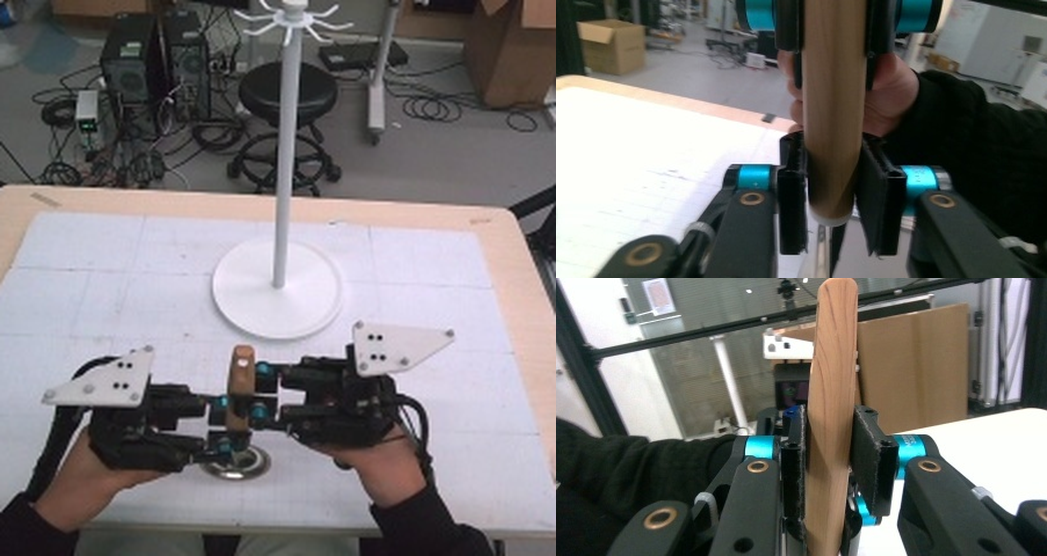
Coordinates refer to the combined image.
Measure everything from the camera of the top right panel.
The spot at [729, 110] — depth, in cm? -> 58.7
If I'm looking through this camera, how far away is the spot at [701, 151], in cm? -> 41.8
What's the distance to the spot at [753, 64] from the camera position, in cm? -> 316.4
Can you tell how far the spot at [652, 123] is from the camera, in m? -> 0.464
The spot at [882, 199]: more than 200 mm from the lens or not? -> nope
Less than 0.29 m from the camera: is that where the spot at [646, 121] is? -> nope
